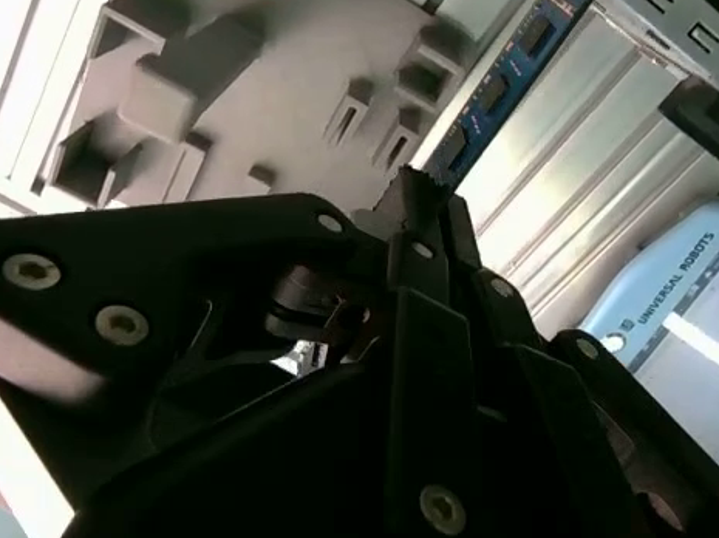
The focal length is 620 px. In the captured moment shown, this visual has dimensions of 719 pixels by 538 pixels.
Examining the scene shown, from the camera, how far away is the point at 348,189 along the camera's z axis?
418 millimetres

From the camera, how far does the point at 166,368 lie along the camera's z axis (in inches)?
2.99

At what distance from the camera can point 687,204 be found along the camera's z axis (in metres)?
0.409

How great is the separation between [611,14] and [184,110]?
0.215m

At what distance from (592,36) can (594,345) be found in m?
0.291

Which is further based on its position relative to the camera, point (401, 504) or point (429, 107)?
point (429, 107)

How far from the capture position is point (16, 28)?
15.09 inches

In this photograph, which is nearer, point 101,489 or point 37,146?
point 101,489

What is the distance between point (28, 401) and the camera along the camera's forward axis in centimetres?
7.4

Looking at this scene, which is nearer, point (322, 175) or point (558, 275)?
point (322, 175)

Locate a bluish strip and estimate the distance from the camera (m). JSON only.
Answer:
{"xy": [511, 74], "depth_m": 0.152}

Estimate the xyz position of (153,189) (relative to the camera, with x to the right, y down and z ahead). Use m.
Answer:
(-0.142, -0.055, 0.429)

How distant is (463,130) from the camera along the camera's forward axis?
159 millimetres

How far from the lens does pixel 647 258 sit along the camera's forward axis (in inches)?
15.77

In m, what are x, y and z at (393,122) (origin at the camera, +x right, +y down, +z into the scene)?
(0.022, -0.093, 0.389)

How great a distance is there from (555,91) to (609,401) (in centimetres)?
30.7

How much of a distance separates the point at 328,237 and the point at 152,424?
49 mm

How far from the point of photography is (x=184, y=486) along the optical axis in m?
0.064
